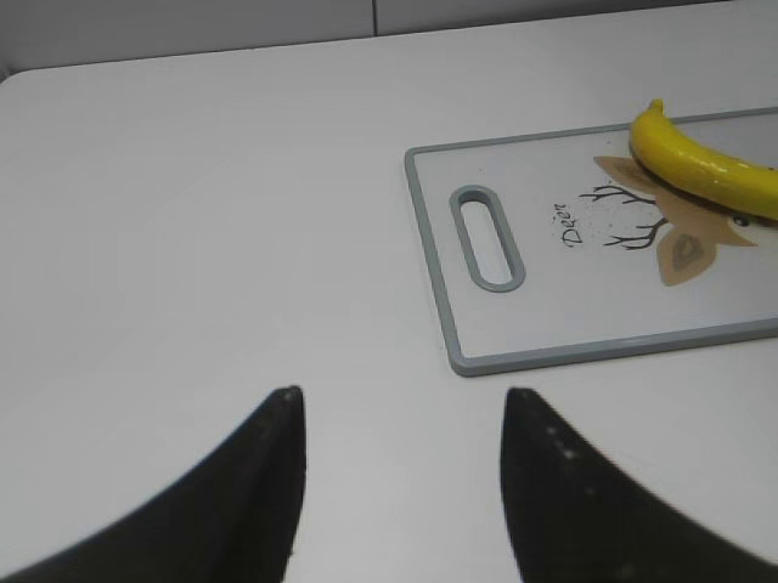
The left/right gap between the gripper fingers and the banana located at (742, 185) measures 24.6 cm to the right.
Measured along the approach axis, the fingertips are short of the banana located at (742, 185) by 32.5 cm.
